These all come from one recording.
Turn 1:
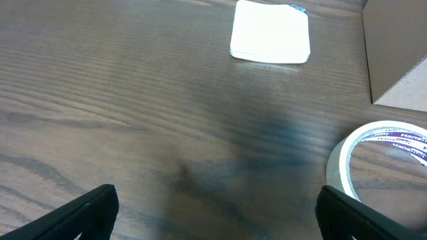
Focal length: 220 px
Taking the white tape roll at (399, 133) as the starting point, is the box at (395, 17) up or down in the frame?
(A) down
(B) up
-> B
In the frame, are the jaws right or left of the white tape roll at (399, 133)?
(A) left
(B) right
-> A
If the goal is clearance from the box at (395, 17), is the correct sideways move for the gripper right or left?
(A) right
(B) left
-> B
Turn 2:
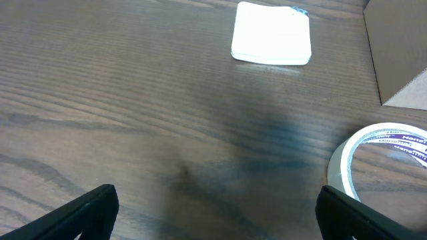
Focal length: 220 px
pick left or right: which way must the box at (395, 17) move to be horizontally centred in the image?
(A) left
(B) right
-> A
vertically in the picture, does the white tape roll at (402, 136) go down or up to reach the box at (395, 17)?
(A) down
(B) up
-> B
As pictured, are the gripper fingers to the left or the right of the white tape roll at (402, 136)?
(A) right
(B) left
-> B
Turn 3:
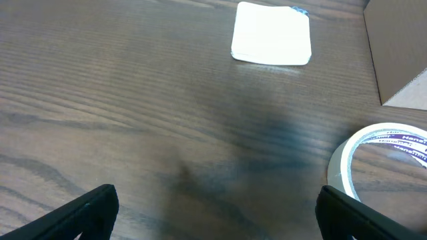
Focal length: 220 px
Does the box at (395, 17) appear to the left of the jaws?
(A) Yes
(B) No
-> B
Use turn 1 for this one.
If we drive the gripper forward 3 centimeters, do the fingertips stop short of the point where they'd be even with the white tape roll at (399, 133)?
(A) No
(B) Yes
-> B
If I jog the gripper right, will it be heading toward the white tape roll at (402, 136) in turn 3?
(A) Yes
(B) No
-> A
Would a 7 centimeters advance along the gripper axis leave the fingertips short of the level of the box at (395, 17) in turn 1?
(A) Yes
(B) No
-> A
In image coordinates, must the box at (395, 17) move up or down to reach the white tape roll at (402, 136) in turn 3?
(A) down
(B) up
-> A
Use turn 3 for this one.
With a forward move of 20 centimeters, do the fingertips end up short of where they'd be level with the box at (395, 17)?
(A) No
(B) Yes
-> A
